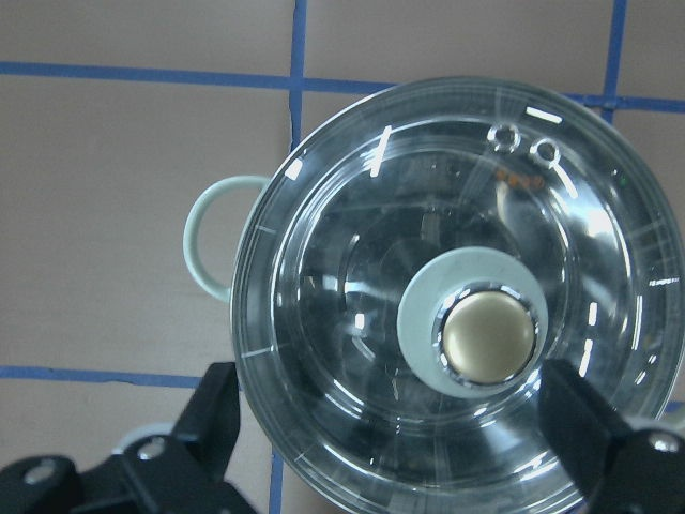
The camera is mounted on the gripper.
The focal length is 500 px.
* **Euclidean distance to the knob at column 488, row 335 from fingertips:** 2.5in
